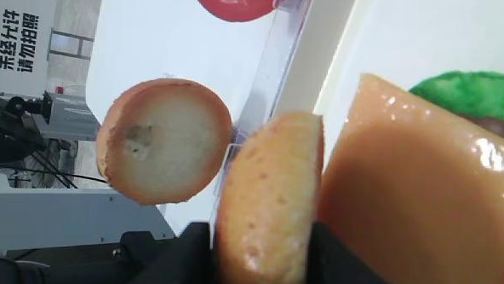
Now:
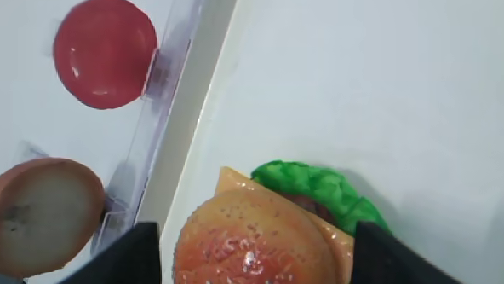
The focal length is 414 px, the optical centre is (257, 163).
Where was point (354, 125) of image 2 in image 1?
out of view
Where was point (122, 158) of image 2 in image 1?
[253, 86]
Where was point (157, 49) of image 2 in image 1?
out of view
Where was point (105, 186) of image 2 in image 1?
[235, 118]
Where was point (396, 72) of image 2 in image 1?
out of view
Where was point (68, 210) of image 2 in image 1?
[192, 138]
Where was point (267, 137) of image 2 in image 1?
[439, 46]
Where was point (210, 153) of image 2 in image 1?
[354, 74]
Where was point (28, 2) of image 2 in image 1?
out of view
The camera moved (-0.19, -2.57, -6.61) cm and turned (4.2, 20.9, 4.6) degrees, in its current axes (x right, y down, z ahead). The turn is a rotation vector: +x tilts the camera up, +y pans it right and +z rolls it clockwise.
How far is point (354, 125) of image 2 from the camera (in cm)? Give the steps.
In image 1: out of view, so can't triangulate
Estimated depth ~ 25.5 cm
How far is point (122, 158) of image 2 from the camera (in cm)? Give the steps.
In image 1: (253, 86)
Lens distortion: small
With the camera's turn undone = (253, 86) rotated by (-4.2, -20.9, -4.6) degrees = (90, 120)
Shift in y = 120 - 158 = -38 px
Pixels from centre = 120 - 163 = -43 px
Depth = (focal length * move down - pixels from centre * move ahead) / shift = (414 * (-2.57) - (-43) * (-6.61)) / (-38) = (-1063.98 - 284.23) / (-38) = -1348.21 / (-38) = 35.5 cm
